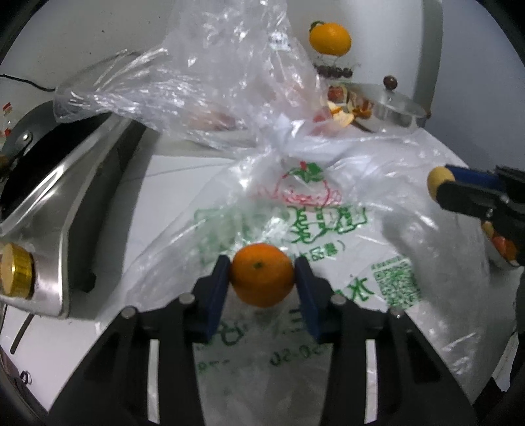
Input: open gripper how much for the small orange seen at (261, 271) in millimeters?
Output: 37 millimetres.
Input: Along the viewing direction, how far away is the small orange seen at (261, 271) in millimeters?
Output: 106 millimetres.
